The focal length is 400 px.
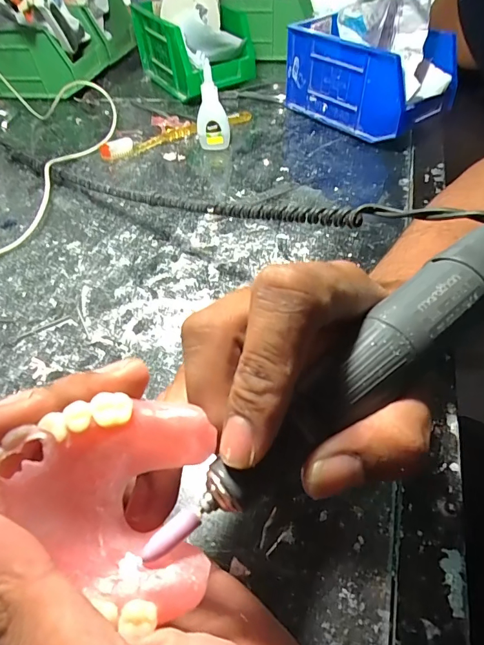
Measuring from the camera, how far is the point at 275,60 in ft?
2.06

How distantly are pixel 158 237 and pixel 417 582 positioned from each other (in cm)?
30.5

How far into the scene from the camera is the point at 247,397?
4.12 inches

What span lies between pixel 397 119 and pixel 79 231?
331 mm

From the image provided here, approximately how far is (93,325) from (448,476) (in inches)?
9.81

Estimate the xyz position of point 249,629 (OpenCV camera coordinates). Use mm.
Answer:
(2, 95, 124)

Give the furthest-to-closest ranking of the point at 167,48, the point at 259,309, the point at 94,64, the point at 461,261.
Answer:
the point at 94,64, the point at 167,48, the point at 461,261, the point at 259,309

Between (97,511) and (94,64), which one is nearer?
(97,511)

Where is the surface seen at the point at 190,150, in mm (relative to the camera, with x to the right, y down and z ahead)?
(-58, -196, 456)

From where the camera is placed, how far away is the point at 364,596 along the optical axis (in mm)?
186

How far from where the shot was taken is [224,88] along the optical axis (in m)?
0.54

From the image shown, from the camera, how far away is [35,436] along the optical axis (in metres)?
0.10

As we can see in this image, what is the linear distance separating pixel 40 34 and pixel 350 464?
2.094ft

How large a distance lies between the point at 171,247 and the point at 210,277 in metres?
0.05

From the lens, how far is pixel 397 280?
22.4 cm

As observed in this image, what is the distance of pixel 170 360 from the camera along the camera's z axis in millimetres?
273

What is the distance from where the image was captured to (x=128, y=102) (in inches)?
21.19

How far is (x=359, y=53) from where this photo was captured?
1.314 ft

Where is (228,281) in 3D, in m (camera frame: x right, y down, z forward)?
(-0.011, -0.033, 0.318)

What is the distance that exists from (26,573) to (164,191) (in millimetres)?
376

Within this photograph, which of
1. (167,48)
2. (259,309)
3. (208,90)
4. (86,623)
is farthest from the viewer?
(167,48)

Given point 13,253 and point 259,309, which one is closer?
point 259,309

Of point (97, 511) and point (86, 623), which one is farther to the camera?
point (97, 511)
